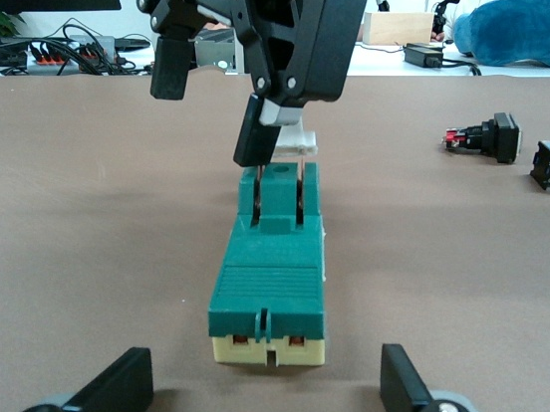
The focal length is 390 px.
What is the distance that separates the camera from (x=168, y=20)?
234 mm

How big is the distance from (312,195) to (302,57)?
65mm

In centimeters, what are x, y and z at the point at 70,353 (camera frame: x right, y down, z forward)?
(-8.4, 6.1, 15.9)

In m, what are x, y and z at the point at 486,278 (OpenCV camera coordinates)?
(0.111, 0.038, 0.196)

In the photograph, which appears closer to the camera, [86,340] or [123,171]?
[86,340]

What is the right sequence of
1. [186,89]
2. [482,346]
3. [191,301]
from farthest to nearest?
[186,89]
[191,301]
[482,346]

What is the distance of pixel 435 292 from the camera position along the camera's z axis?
0.615 ft

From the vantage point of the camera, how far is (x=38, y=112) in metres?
0.50

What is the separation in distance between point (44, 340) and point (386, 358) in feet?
0.47

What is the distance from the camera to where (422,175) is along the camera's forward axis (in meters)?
0.31

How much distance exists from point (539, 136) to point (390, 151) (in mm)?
175

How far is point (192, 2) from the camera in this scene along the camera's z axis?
0.23 m

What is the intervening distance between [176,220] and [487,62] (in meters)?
0.86

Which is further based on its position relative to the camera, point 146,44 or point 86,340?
point 146,44

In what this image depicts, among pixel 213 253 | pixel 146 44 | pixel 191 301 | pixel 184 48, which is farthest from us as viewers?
pixel 146 44

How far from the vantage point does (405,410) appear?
11.4 cm

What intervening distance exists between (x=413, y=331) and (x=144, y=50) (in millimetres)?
1137

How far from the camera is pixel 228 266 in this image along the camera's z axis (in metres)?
0.16

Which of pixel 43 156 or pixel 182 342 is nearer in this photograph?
pixel 182 342

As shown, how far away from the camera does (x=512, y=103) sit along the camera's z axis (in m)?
0.53

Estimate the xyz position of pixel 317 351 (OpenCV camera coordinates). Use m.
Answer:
(0.016, 0.056, 0.145)

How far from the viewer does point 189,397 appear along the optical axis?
0.14 m

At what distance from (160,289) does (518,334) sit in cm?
16.8
